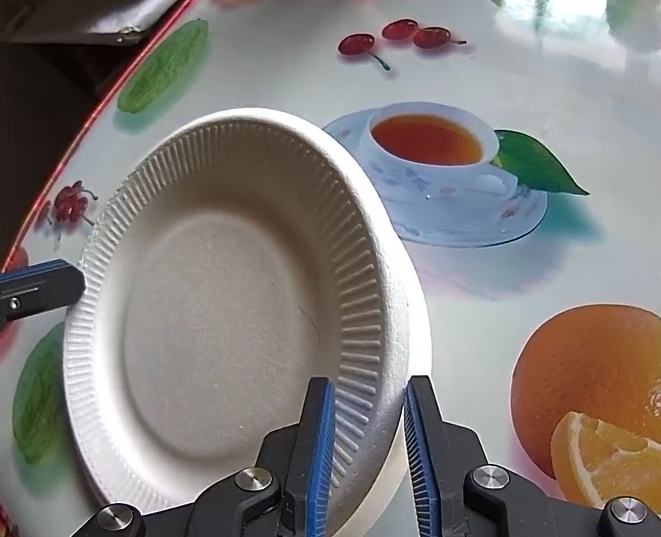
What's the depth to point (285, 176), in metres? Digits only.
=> 0.157
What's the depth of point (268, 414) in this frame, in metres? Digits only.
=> 0.148
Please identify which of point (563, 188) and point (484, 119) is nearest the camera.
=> point (563, 188)
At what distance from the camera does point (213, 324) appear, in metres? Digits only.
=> 0.168
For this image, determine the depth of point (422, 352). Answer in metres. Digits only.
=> 0.130
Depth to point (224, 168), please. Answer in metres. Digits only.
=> 0.171
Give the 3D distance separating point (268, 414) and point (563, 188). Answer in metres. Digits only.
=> 0.136
